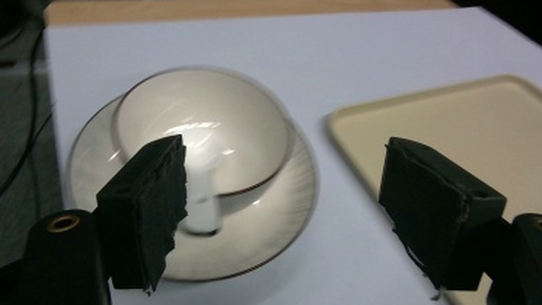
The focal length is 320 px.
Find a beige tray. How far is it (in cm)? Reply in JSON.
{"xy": [487, 121], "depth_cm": 39.8}
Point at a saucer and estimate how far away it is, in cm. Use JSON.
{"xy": [262, 228], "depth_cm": 23.3}
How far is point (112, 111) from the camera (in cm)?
25.5
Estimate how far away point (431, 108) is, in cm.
39.0
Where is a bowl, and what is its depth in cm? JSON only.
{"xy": [206, 104], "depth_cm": 24.7}
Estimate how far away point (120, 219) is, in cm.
6.7
